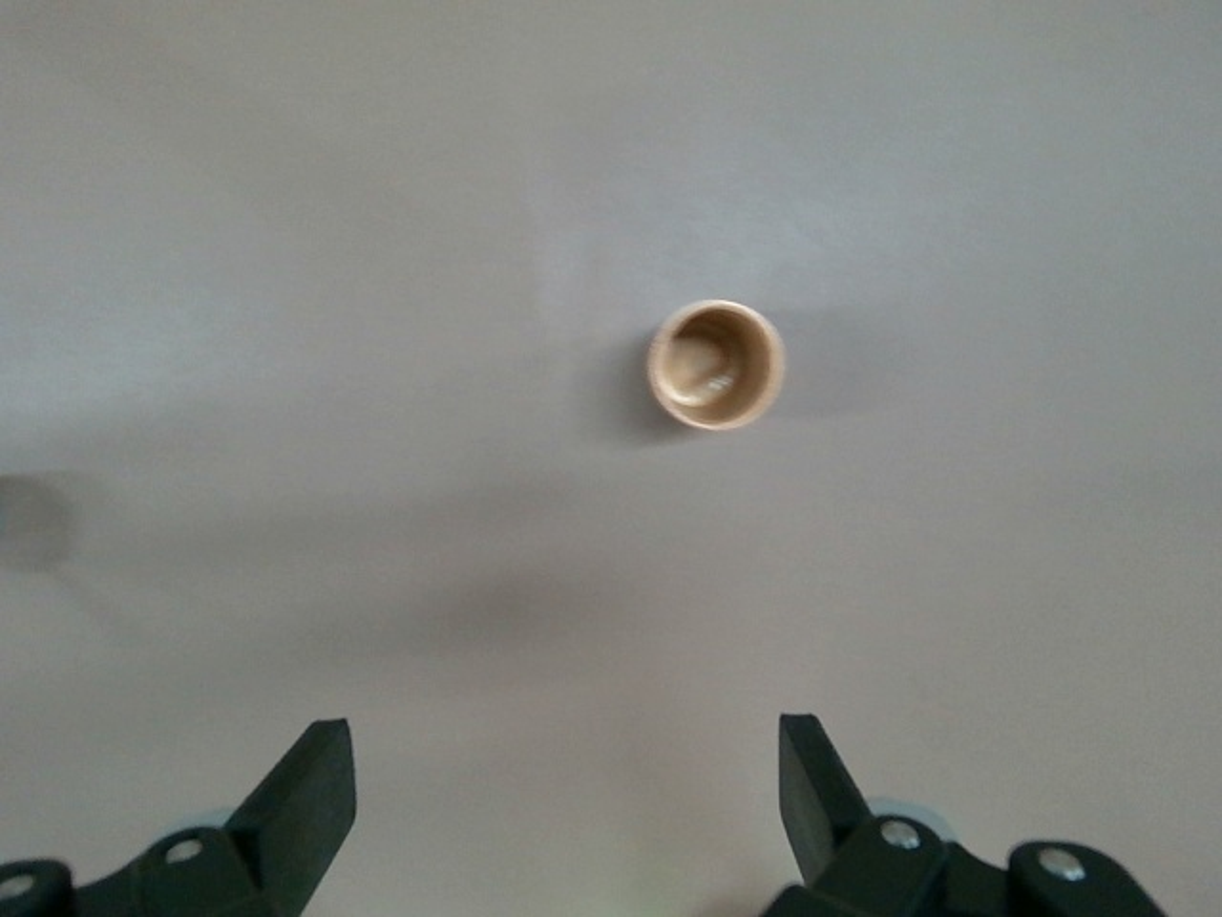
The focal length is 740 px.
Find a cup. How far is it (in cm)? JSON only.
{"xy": [715, 362], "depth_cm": 58.0}
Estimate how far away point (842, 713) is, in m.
0.63
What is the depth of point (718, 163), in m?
0.56
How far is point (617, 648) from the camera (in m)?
0.62
